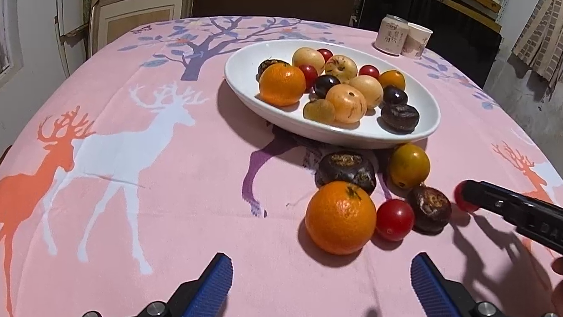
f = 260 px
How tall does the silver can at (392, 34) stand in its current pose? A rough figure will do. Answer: 3 inches
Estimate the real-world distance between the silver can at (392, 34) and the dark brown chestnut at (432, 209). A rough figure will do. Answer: 19 inches
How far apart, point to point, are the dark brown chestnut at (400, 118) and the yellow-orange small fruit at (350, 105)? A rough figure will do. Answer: 2 inches
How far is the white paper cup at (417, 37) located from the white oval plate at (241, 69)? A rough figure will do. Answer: 18 inches
